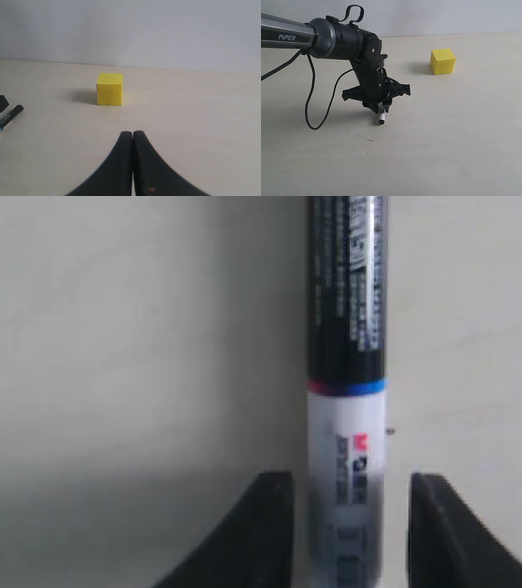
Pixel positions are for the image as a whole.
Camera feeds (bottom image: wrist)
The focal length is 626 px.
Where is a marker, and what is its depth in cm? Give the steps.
Pixel: (347, 330)
Opposite edges: (307, 381), (386, 381)
Size in pixels = 386 − 307 = 79 px
True size ≈ 1.5 cm
Distance from the camera = focal length × true size / size in pixels = 626 × 1.5 / 79 = 11.9 cm
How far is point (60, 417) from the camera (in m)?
0.126
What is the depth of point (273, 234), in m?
0.125
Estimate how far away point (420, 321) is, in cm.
12.9
